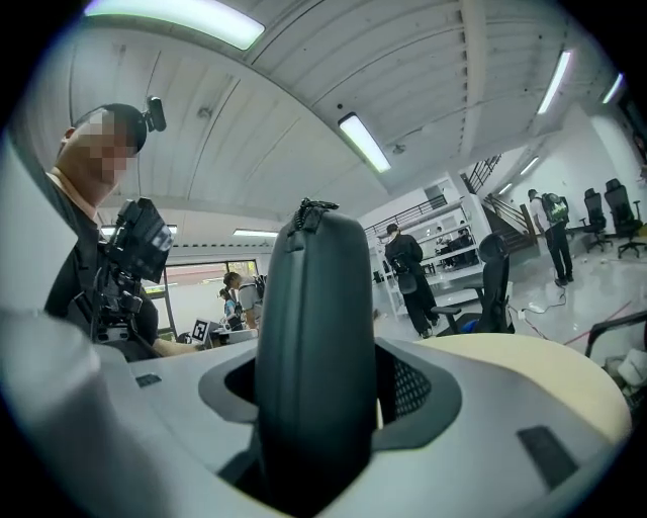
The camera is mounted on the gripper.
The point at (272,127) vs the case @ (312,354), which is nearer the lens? the case @ (312,354)
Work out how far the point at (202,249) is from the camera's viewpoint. 3.26 meters
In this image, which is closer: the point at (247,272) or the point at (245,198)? the point at (245,198)
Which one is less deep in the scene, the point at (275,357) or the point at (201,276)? the point at (275,357)
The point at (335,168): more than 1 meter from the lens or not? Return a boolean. true
